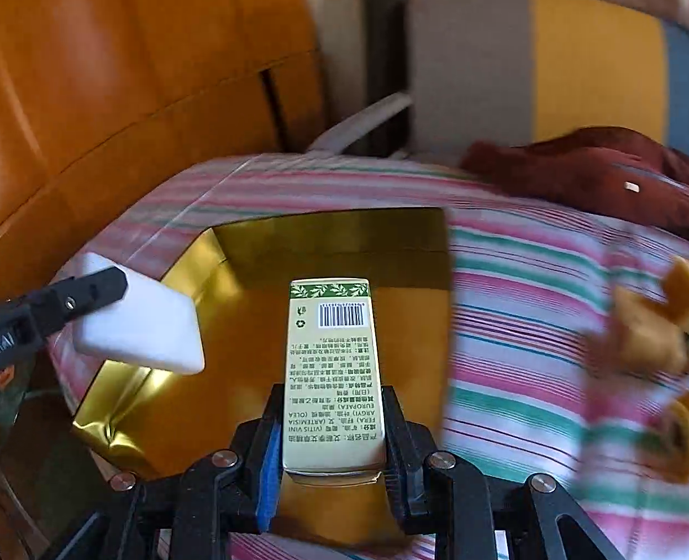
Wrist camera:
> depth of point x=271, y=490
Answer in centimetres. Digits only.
7.5
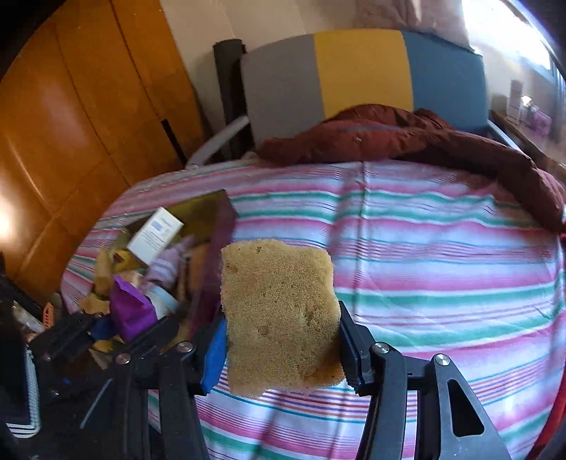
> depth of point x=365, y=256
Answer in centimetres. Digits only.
25.2
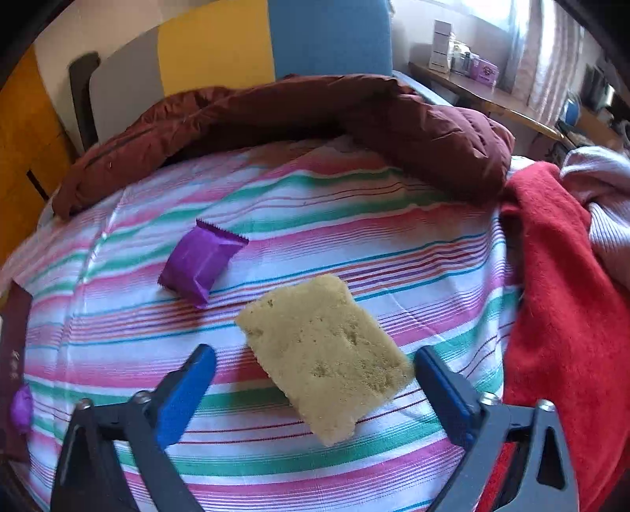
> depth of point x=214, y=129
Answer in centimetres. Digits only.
25.0
